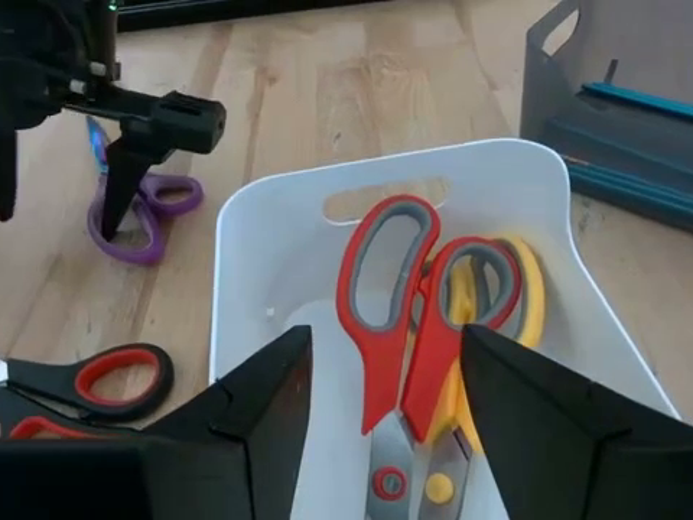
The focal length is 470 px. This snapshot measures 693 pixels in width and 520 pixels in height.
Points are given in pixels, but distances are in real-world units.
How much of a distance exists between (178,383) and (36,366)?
0.246 feet

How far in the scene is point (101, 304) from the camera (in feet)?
0.864

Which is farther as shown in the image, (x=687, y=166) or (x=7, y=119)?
(x=687, y=166)

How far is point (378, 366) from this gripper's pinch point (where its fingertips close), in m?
0.056

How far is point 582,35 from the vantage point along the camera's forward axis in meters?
0.319

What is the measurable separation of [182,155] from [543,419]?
340mm

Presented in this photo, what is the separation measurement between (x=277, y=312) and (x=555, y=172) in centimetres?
14.0

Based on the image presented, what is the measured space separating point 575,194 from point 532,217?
11.3 cm

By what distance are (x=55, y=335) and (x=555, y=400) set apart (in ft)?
0.869

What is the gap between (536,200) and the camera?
0.625ft

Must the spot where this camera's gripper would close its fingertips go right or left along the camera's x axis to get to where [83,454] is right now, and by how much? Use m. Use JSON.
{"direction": "left", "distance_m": 0.029}

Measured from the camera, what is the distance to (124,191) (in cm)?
26.8

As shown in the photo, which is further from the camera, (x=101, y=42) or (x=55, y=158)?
(x=55, y=158)

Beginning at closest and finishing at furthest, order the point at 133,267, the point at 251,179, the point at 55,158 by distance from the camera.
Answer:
the point at 133,267 → the point at 251,179 → the point at 55,158

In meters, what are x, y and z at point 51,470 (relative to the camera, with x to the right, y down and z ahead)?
(-0.022, 0.016, 0.034)

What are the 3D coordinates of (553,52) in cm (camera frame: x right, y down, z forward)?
(14.7, -14.7, 32.9)

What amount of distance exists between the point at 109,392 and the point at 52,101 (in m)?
0.144

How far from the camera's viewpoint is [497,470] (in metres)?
0.087

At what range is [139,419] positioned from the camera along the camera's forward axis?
0.700 feet

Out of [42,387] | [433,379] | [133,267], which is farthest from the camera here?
[133,267]

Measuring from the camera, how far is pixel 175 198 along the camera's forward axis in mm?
321

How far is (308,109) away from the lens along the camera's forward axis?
14.97 inches

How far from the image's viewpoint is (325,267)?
22.8cm

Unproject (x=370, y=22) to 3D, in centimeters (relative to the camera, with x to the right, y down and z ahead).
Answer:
(2.5, -24.7, 48.0)

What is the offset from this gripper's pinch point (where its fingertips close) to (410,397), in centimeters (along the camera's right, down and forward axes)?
(1.4, 3.0, 5.6)

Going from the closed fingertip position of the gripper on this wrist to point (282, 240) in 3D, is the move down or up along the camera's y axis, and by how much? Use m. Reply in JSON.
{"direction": "up", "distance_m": 0.028}
